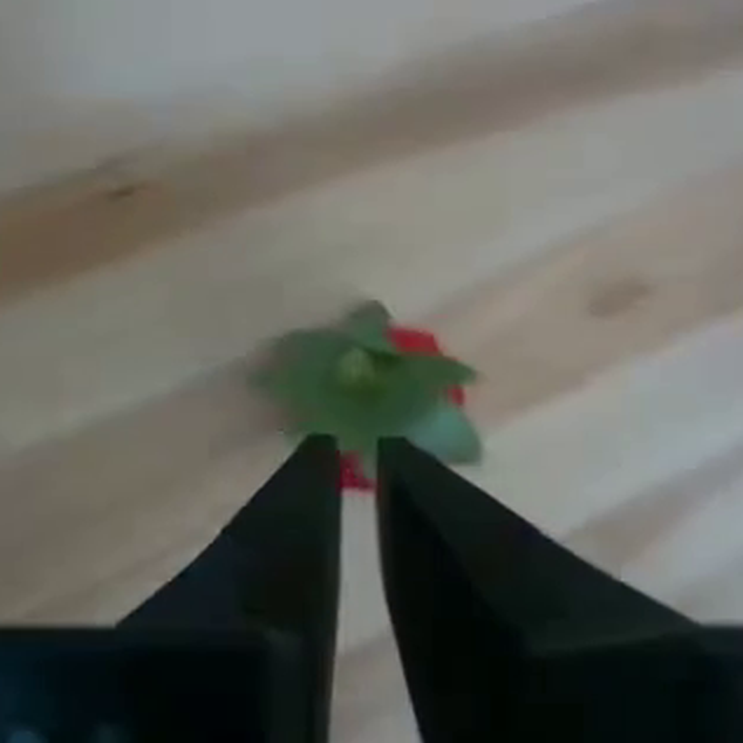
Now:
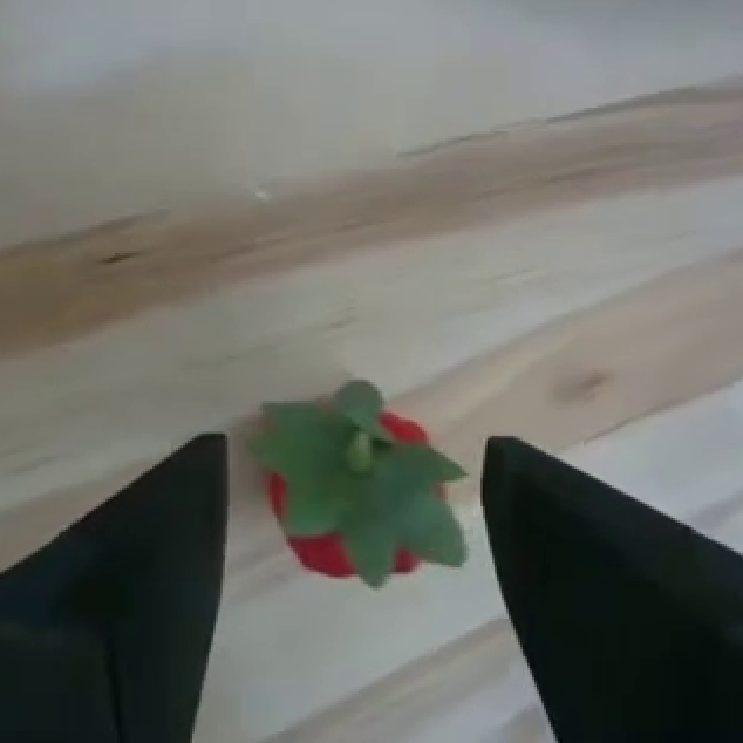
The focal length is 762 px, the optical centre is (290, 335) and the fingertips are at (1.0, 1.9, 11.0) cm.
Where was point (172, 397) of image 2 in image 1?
[194, 324]
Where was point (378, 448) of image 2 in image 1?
[381, 363]
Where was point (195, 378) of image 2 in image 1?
[214, 305]
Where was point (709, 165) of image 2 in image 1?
[739, 51]
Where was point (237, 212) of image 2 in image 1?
[235, 138]
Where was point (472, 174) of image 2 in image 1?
[473, 82]
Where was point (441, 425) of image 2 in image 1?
[467, 344]
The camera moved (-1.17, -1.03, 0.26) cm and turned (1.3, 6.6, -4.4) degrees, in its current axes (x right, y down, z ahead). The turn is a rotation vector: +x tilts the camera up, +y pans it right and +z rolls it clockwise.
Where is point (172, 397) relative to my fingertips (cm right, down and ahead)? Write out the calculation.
Same point in image 1: (194, 324)
Lens distortion: small
Without the rotation = (194, 324) rotated by (-1.3, -6.6, 4.4) degrees = (104, 330)
Shift in x = 104 - 172 = -68 px
Pixels from centre = 104 - 290 = -186 px
Depth = (focal length * move right - pixels from centre * move ahead) / shift = (762 * (-1.17) - (-186) * 0.26) / (-68) = (-891.54 - (-48.36)) / (-68) = -843.18 / (-68) = 12.4 cm
Right of the camera = (x - centre x) * depth / focal length = (172 - 290) * 12.4 / 762 = -1.9 cm
Down from the camera = (y - centre y) * depth / focal length = (397 - 335) * 12.4 / 762 = 1.0 cm
From the fingertips = (right, down, depth) - fingertips = (-1.9, 1.0, 12.4) - (1.0, 1.9, 11.0) = (-2.9, -0.9, 1.4) cm
Between the fingers? no
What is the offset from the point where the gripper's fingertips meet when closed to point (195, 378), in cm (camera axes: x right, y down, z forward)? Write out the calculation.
Same point in image 1: (214, 305)
Lens distortion: small
Without the rotation = (214, 305) rotated by (-1.3, -6.6, 4.4) degrees = (126, 313)
Shift in x = 126 - 195 = -69 px
Pixels from centre = 126 - 290 = -164 px
Depth = (focal length * move right - pixels from centre * move ahead) / shift = (762 * (-1.17) - (-164) * 0.26) / (-69) = (-891.54 - (-42.64)) / (-69) = -848.9 / (-69) = 12.3 cm
Right of the camera = (x - centre x) * depth / focal length = (195 - 290) * 12.3 / 762 = -1.5 cm
Down from the camera = (y - centre y) * depth / focal length = (378 - 335) * 12.3 / 762 = 0.7 cm
From the fingertips = (right, down, depth) - fingertips = (-1.5, 0.7, 12.3) - (1.0, 1.9, 11.0) = (-2.5, -1.2, 1.3) cm
Between the fingers? no
